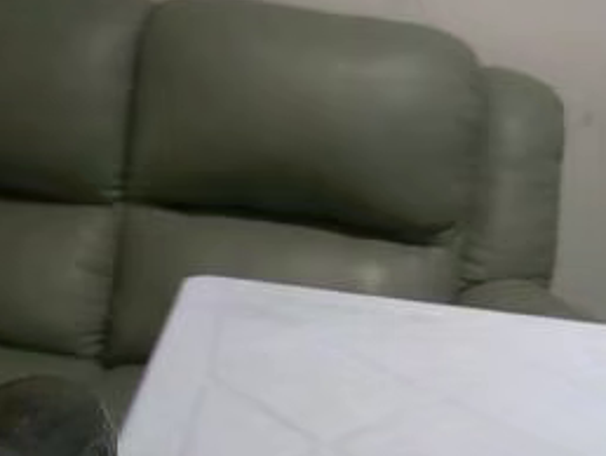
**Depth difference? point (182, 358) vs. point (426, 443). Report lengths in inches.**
3 inches.

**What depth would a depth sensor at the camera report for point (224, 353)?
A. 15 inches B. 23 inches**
B.

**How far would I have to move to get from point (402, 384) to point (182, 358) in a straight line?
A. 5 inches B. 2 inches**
A.

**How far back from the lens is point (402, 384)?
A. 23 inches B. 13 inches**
A.

